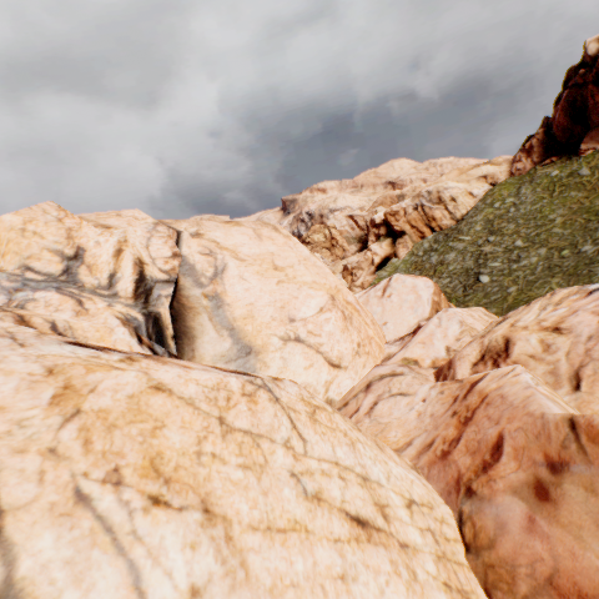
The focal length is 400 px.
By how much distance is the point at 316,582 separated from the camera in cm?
456

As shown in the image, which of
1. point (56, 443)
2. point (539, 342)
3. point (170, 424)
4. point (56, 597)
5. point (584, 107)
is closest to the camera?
point (56, 597)

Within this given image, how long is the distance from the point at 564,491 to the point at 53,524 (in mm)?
6280

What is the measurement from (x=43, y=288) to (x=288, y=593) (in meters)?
7.70

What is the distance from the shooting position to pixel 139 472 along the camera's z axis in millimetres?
4274

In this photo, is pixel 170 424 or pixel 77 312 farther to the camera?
pixel 77 312

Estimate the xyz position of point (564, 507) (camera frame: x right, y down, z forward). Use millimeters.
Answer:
(3635, 2844, 5610)

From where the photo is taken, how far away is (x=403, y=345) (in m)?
15.4

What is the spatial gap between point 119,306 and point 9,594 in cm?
700

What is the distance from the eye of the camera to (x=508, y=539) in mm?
6001

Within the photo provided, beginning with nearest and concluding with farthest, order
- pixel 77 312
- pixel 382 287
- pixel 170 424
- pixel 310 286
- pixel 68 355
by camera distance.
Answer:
pixel 170 424 < pixel 68 355 < pixel 77 312 < pixel 310 286 < pixel 382 287

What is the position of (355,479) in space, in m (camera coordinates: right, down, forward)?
(0.88, 2.85, 6.44)

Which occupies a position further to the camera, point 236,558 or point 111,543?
point 236,558

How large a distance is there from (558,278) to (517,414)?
2883 cm

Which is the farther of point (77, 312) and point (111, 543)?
point (77, 312)

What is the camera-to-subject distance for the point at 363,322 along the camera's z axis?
16060 mm

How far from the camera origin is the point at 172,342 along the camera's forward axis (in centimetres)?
1023

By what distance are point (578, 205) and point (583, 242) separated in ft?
23.1

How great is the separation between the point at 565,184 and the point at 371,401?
4162cm

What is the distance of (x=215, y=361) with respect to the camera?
11.5 metres

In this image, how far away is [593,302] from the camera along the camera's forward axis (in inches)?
378

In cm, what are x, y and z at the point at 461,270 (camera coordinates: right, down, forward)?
(1683, -310, 4169)

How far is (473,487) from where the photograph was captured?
703cm
